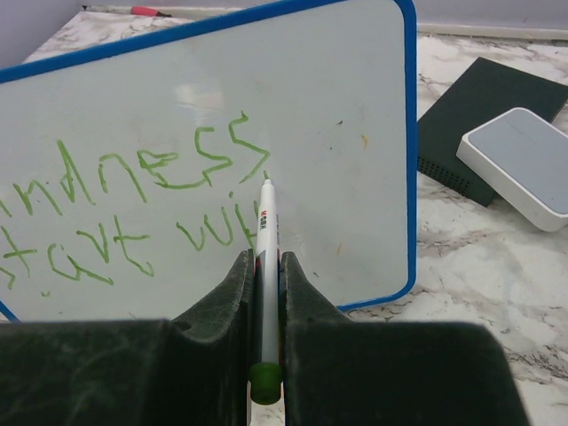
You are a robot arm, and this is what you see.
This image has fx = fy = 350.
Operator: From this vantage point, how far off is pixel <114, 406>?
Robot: 1.2 inches
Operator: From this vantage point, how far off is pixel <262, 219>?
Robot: 6.5 inches
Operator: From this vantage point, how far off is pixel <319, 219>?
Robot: 8.6 inches
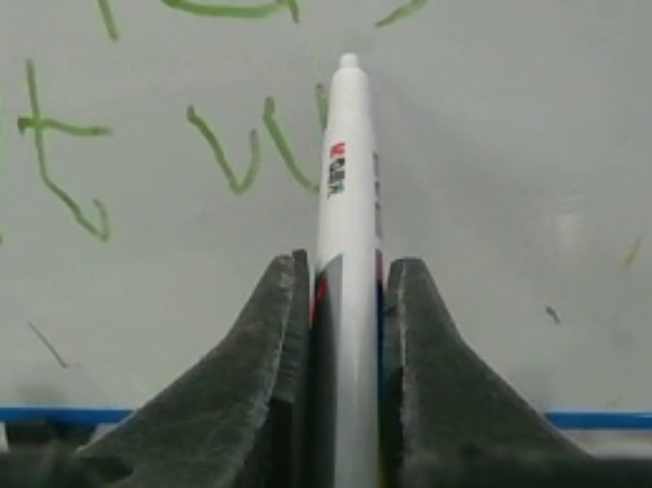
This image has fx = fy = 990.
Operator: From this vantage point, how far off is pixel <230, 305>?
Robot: 10.2 inches
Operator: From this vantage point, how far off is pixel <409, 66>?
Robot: 7.9 inches
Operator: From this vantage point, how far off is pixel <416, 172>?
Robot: 8.6 inches
